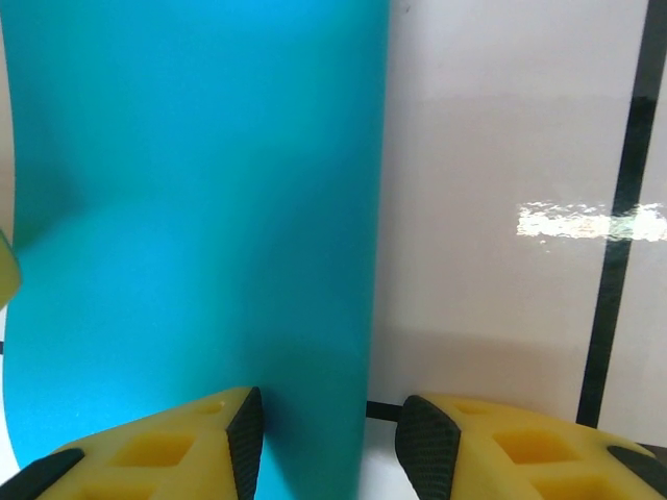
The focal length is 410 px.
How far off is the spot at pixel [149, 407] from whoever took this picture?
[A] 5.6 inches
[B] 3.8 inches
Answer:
[B] 3.8 inches
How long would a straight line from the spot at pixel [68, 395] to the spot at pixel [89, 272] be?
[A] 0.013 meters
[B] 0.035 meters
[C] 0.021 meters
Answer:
[B] 0.035 meters
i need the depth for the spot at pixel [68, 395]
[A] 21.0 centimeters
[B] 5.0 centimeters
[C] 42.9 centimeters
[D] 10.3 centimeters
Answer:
[D] 10.3 centimeters
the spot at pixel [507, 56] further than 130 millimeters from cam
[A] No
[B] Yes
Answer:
[A] No
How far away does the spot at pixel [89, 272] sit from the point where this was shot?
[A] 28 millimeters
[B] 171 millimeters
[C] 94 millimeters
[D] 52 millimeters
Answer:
[C] 94 millimeters
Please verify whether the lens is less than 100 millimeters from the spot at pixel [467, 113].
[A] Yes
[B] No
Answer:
[A] Yes
